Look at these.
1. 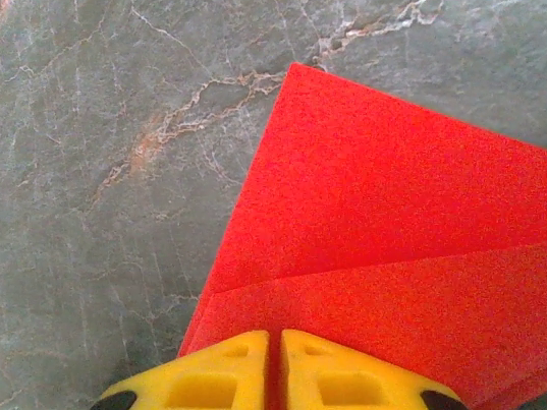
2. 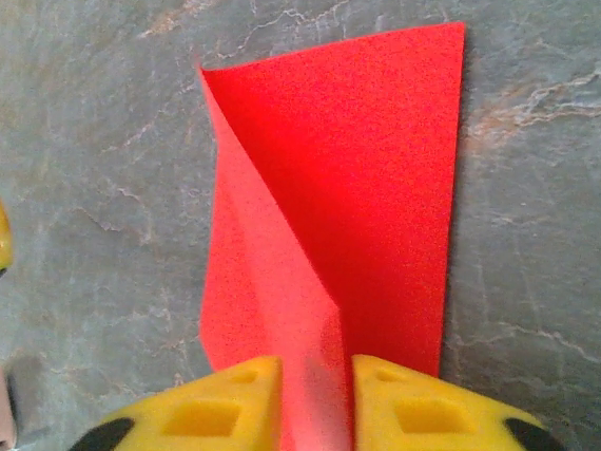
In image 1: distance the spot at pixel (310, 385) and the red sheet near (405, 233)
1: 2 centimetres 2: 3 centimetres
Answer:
2
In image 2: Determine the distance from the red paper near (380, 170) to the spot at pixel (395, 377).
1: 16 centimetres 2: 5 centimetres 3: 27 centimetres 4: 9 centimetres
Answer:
2
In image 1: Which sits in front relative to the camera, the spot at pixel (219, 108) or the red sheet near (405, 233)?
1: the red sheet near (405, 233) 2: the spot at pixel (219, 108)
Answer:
1
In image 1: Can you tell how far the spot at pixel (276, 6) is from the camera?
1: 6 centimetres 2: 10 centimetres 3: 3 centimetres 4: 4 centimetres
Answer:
2
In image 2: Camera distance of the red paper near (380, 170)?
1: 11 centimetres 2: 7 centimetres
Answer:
1
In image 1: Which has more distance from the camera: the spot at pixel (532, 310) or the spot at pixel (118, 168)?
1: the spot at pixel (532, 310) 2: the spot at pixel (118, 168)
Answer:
2
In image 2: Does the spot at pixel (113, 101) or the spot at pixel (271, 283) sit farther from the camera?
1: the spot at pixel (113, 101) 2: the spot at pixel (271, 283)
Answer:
1
